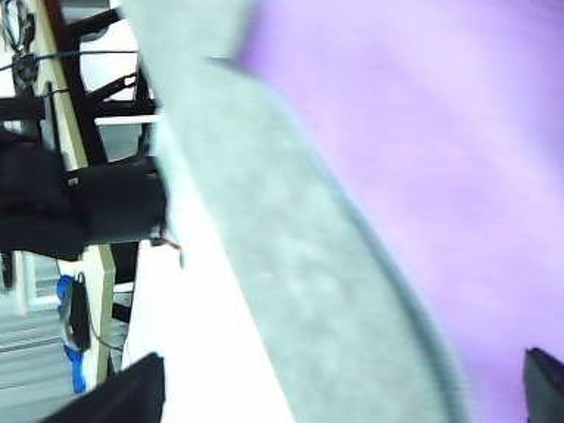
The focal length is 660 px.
1. What's the distance from my viewpoint to pixel (357, 19)? Round it.
0.22 meters
2. What's the distance from my viewpoint to pixel (413, 276)? Round it.
0.21 meters
3. What's the distance from my viewpoint to pixel (189, 364)? Round it.
0.53 meters
4. What's the distance from my viewpoint to pixel (461, 383)? Round it.
0.18 meters
5. What's the distance from my viewpoint to pixel (470, 165)? Round it.
0.18 meters
